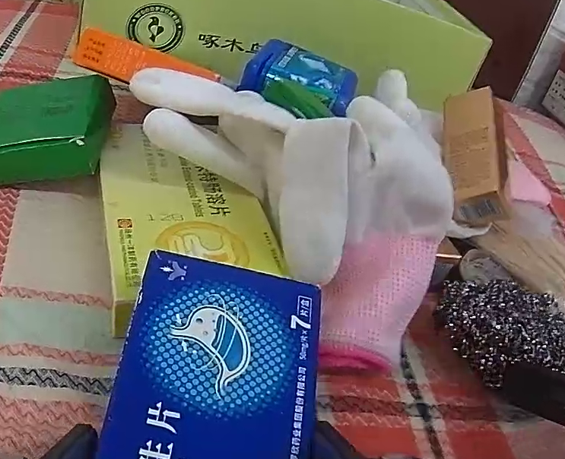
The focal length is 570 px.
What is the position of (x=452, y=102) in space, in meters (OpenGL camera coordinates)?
(0.102, 0.076, -0.321)

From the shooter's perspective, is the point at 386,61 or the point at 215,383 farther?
the point at 386,61

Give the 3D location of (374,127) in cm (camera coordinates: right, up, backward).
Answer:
(3.6, 4.0, -21.7)

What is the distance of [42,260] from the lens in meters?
0.21

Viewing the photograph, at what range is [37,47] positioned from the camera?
0.34 metres

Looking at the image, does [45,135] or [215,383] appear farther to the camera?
[45,135]

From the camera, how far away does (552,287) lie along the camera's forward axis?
10.62 inches

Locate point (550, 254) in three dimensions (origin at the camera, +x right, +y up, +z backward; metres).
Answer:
(0.149, -0.010, -0.288)

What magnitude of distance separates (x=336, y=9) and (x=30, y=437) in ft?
0.99

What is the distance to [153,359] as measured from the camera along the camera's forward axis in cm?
14.1

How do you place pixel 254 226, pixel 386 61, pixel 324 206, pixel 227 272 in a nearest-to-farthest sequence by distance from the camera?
1. pixel 227 272
2. pixel 324 206
3. pixel 254 226
4. pixel 386 61

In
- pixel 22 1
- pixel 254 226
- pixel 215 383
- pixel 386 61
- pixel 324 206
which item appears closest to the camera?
pixel 215 383

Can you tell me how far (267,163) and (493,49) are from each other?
0.45m

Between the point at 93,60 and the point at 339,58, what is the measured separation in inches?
7.34

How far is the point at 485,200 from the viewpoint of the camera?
10.87 inches

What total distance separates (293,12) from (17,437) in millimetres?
291

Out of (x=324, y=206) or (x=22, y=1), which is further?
(x=22, y=1)

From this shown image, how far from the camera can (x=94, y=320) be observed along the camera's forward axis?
193 mm

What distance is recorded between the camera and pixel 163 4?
320mm

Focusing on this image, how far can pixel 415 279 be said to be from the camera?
0.21 metres

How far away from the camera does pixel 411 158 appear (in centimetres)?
20.4

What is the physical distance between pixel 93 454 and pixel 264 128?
132 millimetres

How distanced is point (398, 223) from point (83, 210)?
0.13 m
